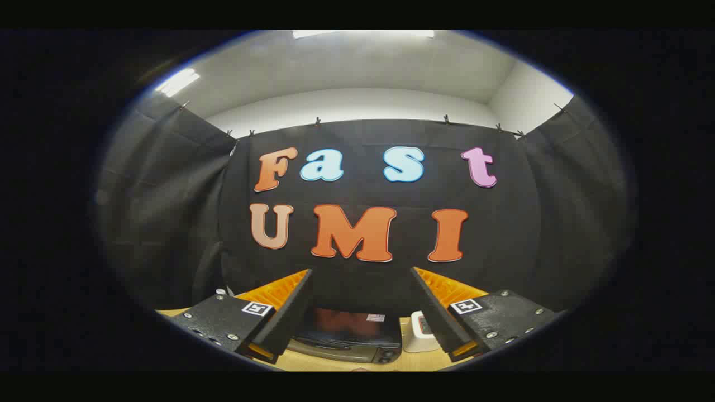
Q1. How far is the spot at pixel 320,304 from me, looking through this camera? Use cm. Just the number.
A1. 77.2

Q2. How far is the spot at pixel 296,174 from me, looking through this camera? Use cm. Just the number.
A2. 91.8

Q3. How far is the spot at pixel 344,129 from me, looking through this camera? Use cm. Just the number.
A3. 92.8

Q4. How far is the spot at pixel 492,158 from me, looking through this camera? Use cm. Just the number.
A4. 76.8

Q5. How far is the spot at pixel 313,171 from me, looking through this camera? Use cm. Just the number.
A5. 90.4

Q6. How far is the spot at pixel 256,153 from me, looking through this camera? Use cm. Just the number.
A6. 100.8

